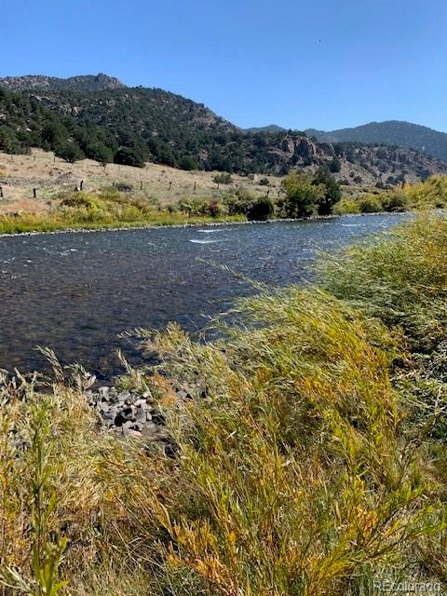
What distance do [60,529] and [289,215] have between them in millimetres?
38607

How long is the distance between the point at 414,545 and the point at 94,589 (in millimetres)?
1590

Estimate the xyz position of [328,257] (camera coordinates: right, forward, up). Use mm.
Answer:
(1516, 6176, 586)

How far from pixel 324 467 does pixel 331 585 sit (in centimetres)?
98

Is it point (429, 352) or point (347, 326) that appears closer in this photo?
point (347, 326)

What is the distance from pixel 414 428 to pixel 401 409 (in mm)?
552

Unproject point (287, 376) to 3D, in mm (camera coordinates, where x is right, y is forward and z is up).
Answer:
(422, 2822, -520)

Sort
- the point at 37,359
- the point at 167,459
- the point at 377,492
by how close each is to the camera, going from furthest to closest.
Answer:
the point at 37,359
the point at 167,459
the point at 377,492

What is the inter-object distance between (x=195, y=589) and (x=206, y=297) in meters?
10.9

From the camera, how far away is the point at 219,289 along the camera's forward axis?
13.7m

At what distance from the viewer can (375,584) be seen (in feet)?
5.85

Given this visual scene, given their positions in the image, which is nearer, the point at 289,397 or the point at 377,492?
the point at 377,492

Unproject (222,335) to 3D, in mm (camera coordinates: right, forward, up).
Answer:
(-29, 8766, -774)

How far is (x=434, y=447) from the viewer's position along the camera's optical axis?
10.2 feet

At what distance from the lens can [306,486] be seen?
6.95 feet

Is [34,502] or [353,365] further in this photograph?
[353,365]

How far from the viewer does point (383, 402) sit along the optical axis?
2428mm

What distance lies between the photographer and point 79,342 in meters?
9.04

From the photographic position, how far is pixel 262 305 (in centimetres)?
412

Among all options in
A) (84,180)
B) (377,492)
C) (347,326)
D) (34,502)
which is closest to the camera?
(34,502)

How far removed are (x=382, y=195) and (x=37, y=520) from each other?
52.0m

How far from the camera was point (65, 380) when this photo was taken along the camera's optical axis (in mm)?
7129

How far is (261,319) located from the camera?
163 inches
